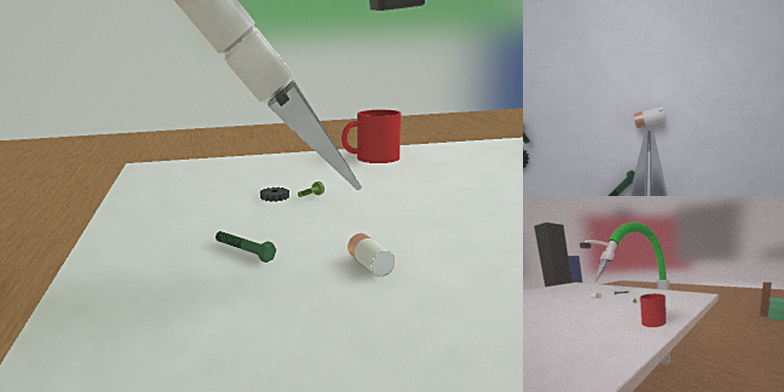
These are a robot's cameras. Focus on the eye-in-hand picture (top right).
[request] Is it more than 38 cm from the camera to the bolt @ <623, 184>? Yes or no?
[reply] no
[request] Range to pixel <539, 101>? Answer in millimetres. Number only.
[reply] 242
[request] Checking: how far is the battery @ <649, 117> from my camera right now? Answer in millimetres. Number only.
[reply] 210
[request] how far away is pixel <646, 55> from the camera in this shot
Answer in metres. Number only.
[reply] 0.244
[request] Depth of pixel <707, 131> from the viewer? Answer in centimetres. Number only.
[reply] 23.1
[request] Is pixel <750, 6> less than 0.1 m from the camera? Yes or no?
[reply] no
